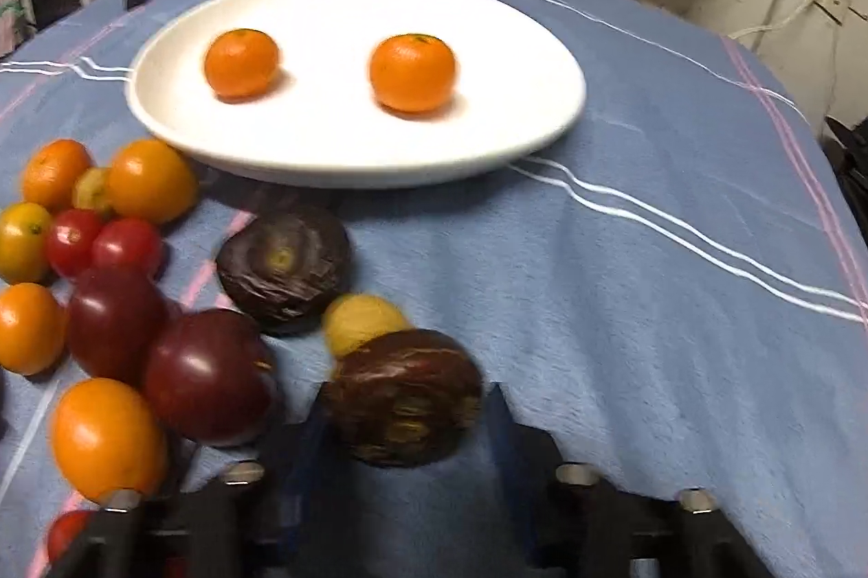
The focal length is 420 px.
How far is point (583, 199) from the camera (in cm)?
18.3
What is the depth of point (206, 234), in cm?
15.7
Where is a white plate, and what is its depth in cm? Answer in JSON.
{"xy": [319, 130], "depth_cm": 18.8}
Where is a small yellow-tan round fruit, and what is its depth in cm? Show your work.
Position in the image: (353, 319)
Edges: (324, 334), (393, 304)
Size in the image = sqrt((393 - 324)^2 + (334 - 304)^2) = 75 px
Real size: about 2.2 cm
Distance from the camera = focal length * real size / size in the image = 420 * 2.2 / 75 = 12.3 cm
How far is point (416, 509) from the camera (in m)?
0.108
